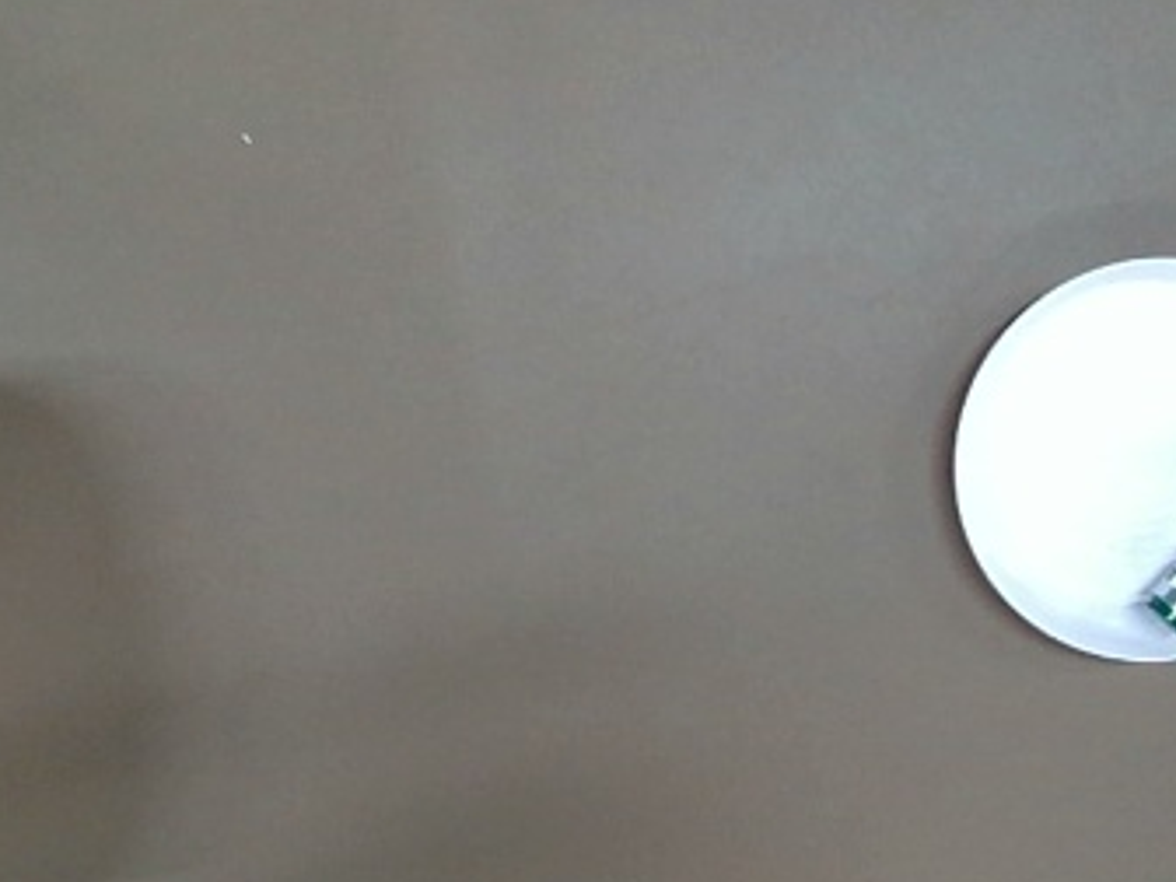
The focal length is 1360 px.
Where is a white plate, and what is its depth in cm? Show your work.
Position in the image: (1153, 390)
Opposite edges: (1156, 260), (1156, 659)
Apparent size = 659 - 260 = 399 px
Actual size: about 18.4 cm
Depth = focal length * actual size / apparent size = 1360 * 18.4 / 399 = 62.7 cm
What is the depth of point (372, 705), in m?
0.655
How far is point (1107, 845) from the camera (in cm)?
65.6
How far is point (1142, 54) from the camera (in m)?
0.611
